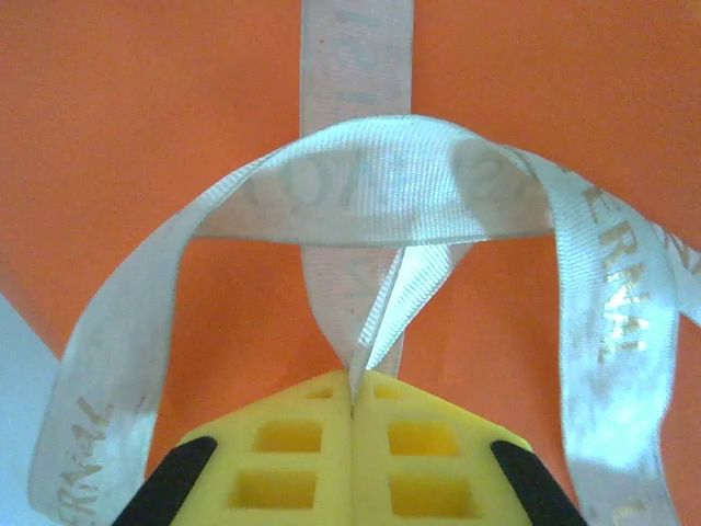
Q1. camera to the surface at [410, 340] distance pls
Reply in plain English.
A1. Approximately 11.0 cm.

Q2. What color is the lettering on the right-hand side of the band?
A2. The lettering there is a shiny gold color.

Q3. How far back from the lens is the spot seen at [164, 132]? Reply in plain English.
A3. About 10.2 cm from the camera.

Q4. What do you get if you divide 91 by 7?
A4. Dividing 91 by 7 gives 13.

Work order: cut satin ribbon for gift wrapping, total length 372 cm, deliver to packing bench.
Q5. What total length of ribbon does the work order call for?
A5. The work order calls for 372 cm of ribbon.

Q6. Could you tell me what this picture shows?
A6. A pale ribbon with printed lettering loops in front of an orange surface, with part of it pinched between two yellow gripper fingers.

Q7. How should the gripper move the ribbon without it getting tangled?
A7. Keep a firm pinch on the held part and lift slowly, letting the loose loops hang free.

